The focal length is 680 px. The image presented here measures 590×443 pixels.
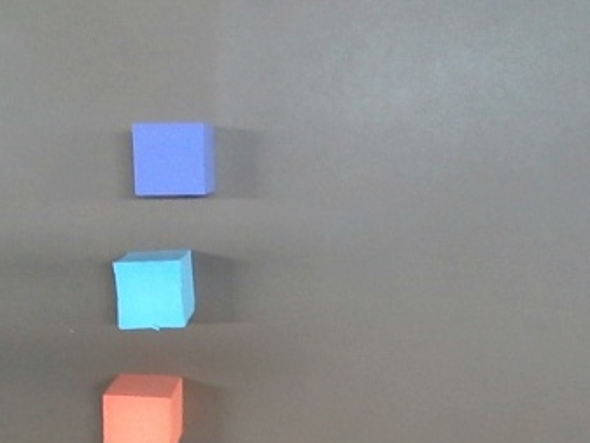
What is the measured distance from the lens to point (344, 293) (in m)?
0.640

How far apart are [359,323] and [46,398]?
32.2 cm

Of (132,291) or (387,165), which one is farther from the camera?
(387,165)

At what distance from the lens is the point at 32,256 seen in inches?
25.47

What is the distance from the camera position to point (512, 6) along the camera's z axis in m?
0.604

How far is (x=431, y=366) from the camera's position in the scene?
646 mm

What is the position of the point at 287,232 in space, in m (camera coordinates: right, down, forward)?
(-0.007, 0.011, 0.635)

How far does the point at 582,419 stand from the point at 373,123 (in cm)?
35.0

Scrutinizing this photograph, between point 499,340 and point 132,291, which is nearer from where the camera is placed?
point 132,291

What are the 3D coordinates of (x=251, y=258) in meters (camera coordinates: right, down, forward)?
(-0.041, 0.035, 0.640)

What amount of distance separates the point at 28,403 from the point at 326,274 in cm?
32.7

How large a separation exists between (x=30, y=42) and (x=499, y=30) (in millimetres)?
420

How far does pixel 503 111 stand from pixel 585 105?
7.3 centimetres

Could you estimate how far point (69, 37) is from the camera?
62.0 cm

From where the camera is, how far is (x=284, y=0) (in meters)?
0.610

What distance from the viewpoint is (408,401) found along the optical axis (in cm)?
65.2

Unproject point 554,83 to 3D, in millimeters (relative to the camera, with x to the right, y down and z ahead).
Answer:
(229, -122, 610)

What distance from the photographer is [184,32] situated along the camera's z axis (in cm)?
61.6

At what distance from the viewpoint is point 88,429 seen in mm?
667

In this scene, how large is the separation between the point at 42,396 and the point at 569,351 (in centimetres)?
51.8
